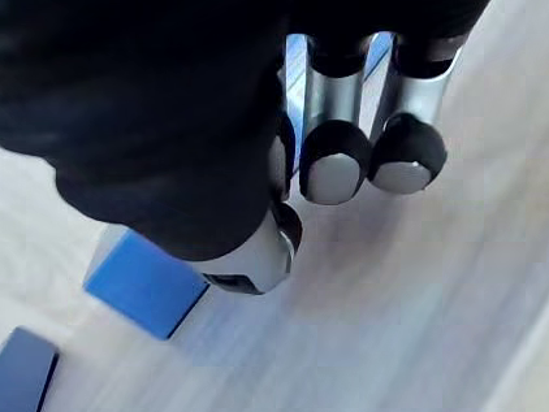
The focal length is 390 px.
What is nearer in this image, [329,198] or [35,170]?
[329,198]

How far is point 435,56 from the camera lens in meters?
0.103

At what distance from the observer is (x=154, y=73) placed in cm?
5.0

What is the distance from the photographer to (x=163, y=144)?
5.5 cm

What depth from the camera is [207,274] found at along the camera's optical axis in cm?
8.9

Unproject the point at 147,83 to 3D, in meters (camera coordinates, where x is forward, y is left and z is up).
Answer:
(0.050, 0.016, 0.015)

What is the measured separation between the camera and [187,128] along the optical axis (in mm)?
55

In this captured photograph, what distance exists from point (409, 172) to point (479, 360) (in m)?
0.051

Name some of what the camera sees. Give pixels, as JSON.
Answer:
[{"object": "pale wooden shelf", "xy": [445, 339]}, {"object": "folder", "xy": [139, 286]}]

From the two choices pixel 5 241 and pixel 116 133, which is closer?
pixel 116 133

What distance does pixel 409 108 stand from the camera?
0.387 ft

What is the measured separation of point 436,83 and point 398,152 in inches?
0.86

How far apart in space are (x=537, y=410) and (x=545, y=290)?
0.082 feet

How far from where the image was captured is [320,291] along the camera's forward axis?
0.128 meters

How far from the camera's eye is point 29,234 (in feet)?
1.202

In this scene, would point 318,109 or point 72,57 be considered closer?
point 72,57

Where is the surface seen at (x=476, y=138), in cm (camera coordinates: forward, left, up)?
(13.2, -6.6, 2.2)
